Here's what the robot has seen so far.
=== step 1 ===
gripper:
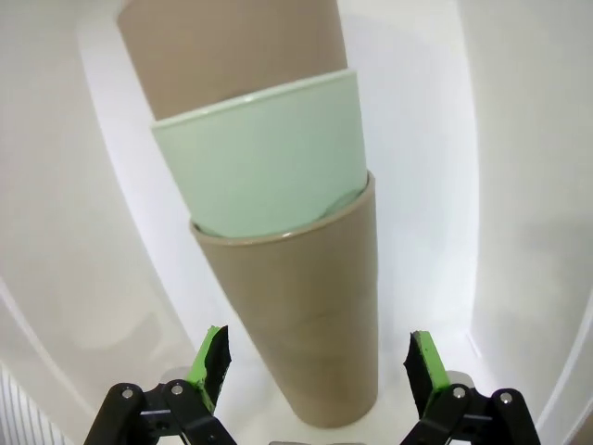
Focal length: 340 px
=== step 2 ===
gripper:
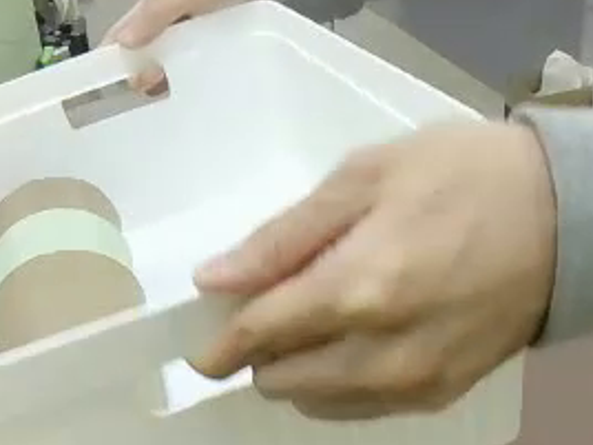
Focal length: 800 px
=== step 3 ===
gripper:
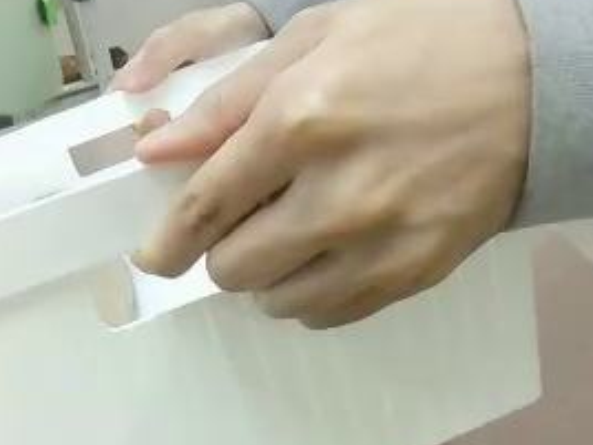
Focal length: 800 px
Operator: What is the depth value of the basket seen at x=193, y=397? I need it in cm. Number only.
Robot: 31.3
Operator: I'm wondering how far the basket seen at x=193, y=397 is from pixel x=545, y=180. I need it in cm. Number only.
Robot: 16.7
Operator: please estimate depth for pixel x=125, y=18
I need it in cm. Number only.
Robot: 428.3
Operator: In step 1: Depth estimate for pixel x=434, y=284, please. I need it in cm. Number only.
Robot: 27.4
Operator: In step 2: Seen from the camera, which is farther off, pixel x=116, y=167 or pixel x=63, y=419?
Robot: pixel x=116, y=167
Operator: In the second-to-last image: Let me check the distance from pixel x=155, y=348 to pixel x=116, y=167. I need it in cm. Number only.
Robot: 31.4
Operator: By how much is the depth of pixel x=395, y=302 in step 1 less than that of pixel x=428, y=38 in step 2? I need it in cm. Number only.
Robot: 331.3
